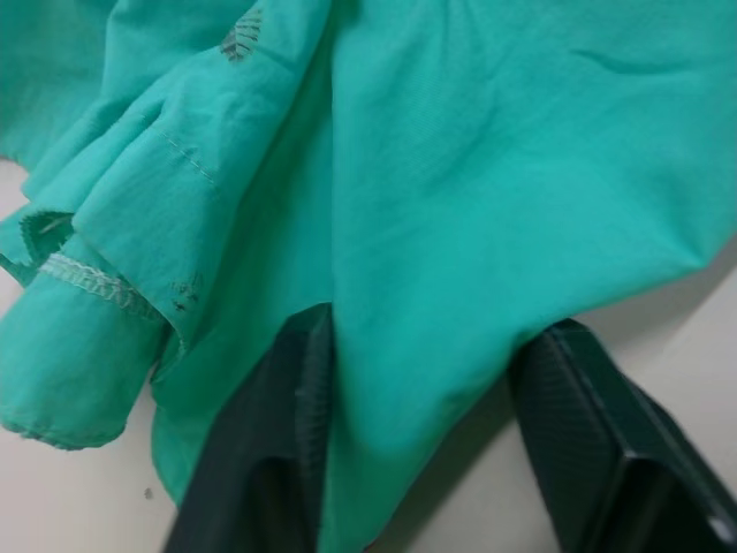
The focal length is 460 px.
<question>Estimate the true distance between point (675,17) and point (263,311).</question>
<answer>About 9.7 centimetres</answer>
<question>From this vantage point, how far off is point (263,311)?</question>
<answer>About 9.8 centimetres</answer>
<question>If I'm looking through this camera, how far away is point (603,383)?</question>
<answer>About 6.4 centimetres</answer>
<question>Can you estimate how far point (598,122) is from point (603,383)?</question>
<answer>About 5.1 centimetres</answer>
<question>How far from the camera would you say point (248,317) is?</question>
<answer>About 9.8 centimetres</answer>
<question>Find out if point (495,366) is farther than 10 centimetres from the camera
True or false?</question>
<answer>False</answer>
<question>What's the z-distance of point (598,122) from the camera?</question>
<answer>About 8.7 centimetres</answer>
